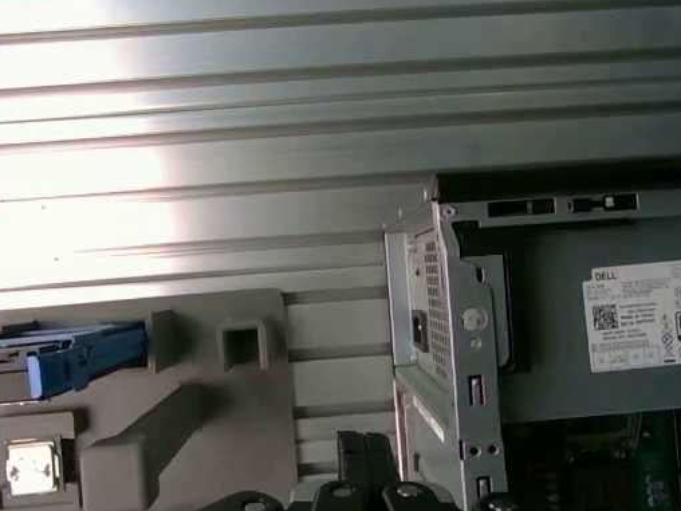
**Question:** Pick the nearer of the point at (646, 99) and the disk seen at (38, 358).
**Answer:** The disk seen at (38, 358), by the look of it.

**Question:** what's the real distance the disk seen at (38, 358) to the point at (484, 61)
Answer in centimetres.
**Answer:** I get 34.0 centimetres.

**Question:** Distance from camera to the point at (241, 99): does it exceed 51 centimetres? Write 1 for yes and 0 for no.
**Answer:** 0

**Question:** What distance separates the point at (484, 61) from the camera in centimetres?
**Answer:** I'd estimate 38.6 centimetres.

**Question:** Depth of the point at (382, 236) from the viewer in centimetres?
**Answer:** 37.8 centimetres from the camera.

